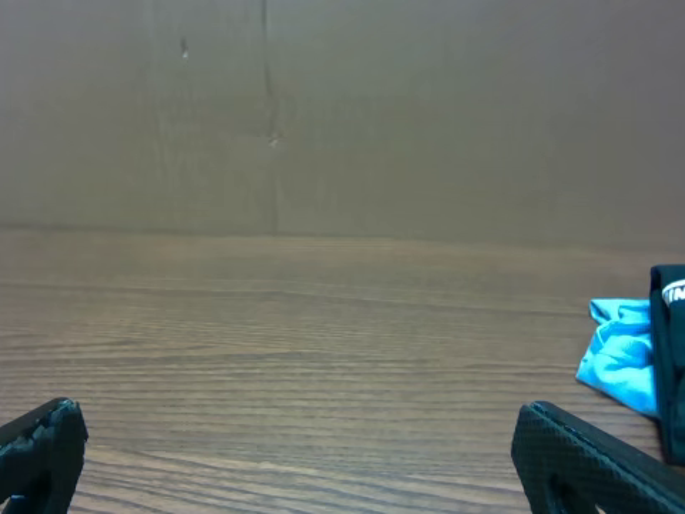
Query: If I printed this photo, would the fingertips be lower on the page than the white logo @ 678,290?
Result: yes
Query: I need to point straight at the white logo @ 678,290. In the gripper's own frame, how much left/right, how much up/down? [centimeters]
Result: 29.0 centimeters to the right, then 9.9 centimeters down
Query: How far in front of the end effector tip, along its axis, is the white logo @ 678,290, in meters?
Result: approximately 0.239 meters
